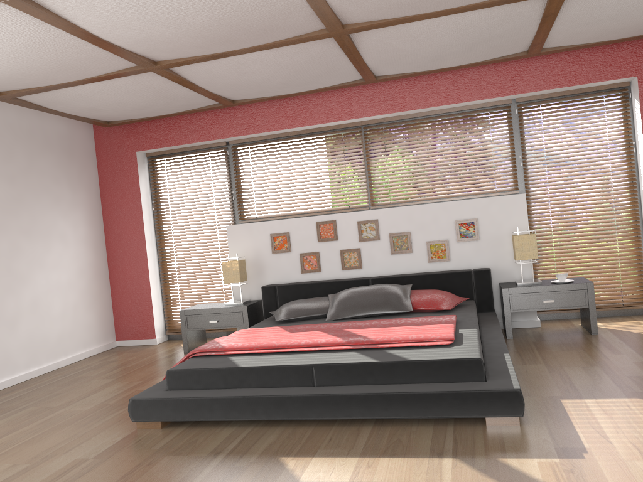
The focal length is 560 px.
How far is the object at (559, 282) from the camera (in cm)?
463.2
